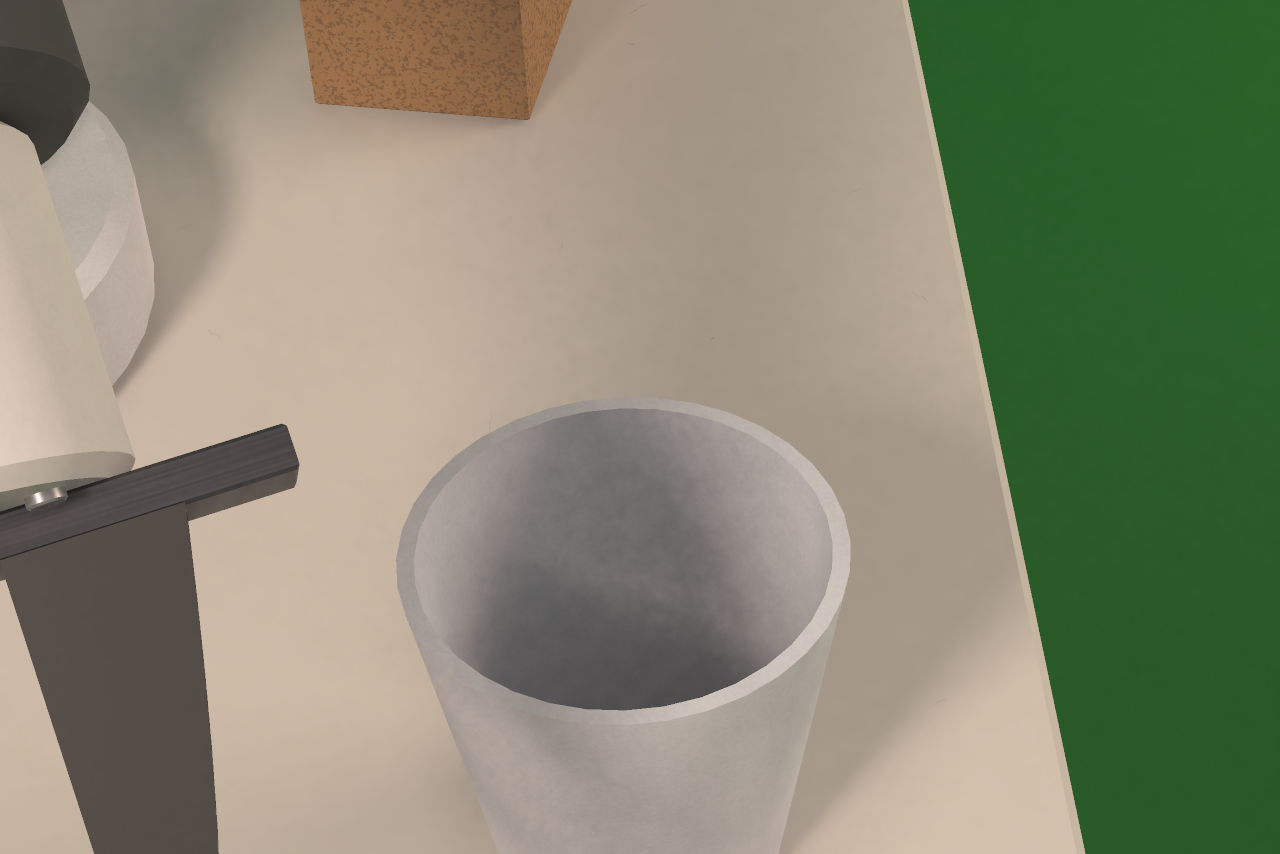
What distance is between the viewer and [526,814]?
42.6 cm

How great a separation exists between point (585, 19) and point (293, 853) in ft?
0.919

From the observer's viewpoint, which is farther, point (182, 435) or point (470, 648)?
point (182, 435)

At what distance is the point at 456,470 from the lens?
437 millimetres

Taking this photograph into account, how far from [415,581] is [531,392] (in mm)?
149

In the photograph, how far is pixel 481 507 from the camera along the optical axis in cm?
44.5

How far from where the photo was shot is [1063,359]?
4.917ft

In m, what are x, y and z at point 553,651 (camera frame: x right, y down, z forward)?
(-0.016, 0.042, 0.472)

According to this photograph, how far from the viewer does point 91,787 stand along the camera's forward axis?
0.973ft

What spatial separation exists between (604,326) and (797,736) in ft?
0.570

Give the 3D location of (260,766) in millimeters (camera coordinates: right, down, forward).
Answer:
(-74, 66, 487)

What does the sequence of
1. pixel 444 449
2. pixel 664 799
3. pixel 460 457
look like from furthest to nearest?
pixel 444 449, pixel 460 457, pixel 664 799

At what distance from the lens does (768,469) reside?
1.448 ft

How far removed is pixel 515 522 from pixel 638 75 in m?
0.228

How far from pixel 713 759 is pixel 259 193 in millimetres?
263

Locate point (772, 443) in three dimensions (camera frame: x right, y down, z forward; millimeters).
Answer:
(23, 3, 439)

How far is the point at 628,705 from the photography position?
0.486m

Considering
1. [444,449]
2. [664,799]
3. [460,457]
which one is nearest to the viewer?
[664,799]

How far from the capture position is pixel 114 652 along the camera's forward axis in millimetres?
298

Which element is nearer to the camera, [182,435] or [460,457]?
[460,457]

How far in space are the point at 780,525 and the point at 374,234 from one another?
0.197m

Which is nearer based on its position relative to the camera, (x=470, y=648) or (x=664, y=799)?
(x=664, y=799)

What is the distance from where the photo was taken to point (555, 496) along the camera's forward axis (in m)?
0.455
